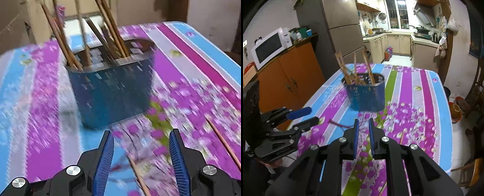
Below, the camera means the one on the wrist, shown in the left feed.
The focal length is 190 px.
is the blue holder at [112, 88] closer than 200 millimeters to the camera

no

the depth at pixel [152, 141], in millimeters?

approximately 334 millimeters

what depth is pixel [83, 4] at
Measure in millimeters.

approximately 2847 millimeters

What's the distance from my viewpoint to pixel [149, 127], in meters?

approximately 0.355 meters

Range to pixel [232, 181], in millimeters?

approximately 66 millimeters

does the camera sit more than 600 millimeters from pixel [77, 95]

no

